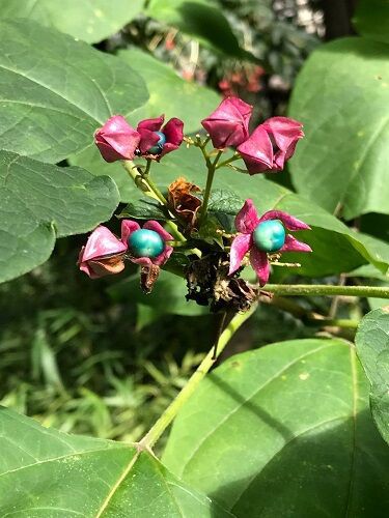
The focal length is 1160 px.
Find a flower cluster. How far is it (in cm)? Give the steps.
Position in the image: (194, 205)
Opposite edges: (92, 278), (294, 120)
Span in pixels = √((294 − 92)² + (278 − 120)²) = 256 px
True span ≈ 5.4 cm
Distance = focal length × true span / span in pixels = 1160 × 5.4 / 256 = 24.5 cm
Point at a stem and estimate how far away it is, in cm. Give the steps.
Position in the image: (194, 380)
Opposite edges: (144, 447), (253, 305)
Span in pixels = √((253 − 144)² + (447 − 305)²) = 179 px
True span ≈ 4.4 cm
Distance = focal length × true span / span in pixels = 1160 × 4.4 / 179 = 28.5 cm
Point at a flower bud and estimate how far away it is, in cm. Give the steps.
Position in the image: (271, 145)
Opposite edges: (246, 166), (299, 122)
Span in pixels = √((299 − 246)² + (166 − 122)²) = 69 px
True span ≈ 1.4 cm
Distance = focal length × true span / span in pixels = 1160 × 1.4 / 69 = 23.5 cm
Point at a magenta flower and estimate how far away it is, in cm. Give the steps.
Position in the image: (264, 238)
Opposite edges: (230, 257), (299, 220)
Span in pixels = √((299 − 230)² + (257 − 220)²) = 78 px
True span ≈ 1.6 cm
Distance = focal length × true span / span in pixels = 1160 × 1.6 / 78 = 23.8 cm
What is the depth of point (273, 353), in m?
0.33
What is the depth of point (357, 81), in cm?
39.2
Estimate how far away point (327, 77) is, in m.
0.40
